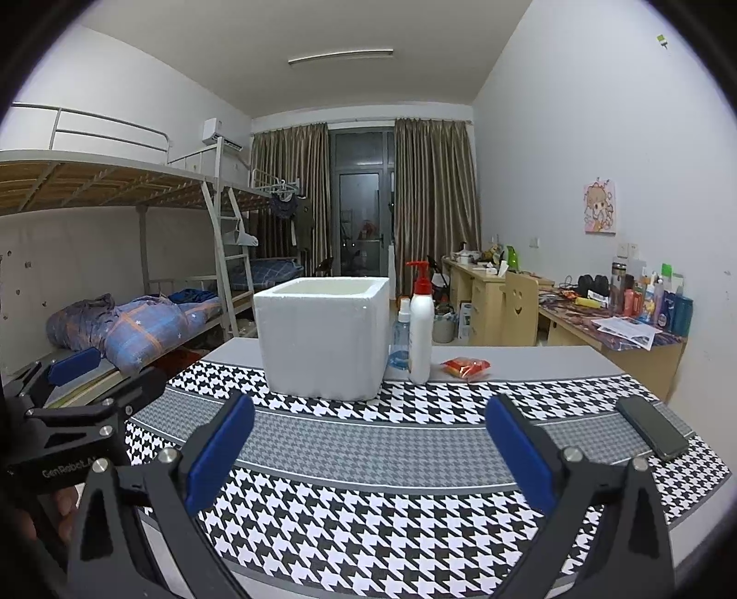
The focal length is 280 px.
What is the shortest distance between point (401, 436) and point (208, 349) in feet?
7.588

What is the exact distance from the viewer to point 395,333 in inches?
20.42

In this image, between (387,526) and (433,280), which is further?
(433,280)

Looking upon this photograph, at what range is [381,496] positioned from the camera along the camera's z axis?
237 millimetres

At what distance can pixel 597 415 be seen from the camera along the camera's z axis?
30.9cm

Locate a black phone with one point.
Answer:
(651, 426)

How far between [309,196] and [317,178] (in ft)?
0.970

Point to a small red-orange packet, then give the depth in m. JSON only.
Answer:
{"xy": [465, 367], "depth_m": 0.465}

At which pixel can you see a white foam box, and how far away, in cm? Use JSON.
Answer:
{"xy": [324, 337], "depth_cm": 38.0}

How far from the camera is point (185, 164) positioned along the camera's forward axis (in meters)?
2.320

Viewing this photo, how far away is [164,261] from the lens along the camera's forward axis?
2292 mm

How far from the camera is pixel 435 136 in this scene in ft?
11.020

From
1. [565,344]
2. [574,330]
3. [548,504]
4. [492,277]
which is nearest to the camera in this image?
[548,504]

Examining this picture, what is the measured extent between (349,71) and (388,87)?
65.0 cm

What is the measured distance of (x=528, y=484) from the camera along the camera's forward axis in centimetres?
6.9

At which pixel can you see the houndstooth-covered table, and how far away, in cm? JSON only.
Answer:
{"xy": [368, 460], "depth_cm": 28.9}

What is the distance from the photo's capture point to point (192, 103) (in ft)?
7.011

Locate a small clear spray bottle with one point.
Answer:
(400,338)

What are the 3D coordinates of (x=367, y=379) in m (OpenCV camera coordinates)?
(-0.002, 0.092, 0.392)

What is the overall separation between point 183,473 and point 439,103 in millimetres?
4614

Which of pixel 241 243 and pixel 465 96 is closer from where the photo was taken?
pixel 241 243

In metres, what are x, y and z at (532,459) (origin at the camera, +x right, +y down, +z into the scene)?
(0.052, 0.046, 0.070)
